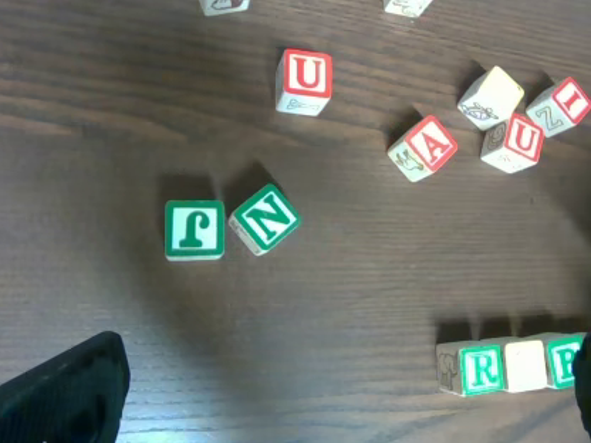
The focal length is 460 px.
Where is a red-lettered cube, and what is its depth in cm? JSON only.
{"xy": [304, 80], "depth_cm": 28.6}
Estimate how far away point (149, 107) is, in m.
0.282
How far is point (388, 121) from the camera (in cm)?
33.5
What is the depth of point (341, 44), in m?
0.335
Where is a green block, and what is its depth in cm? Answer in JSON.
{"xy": [193, 217], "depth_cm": 24.9}
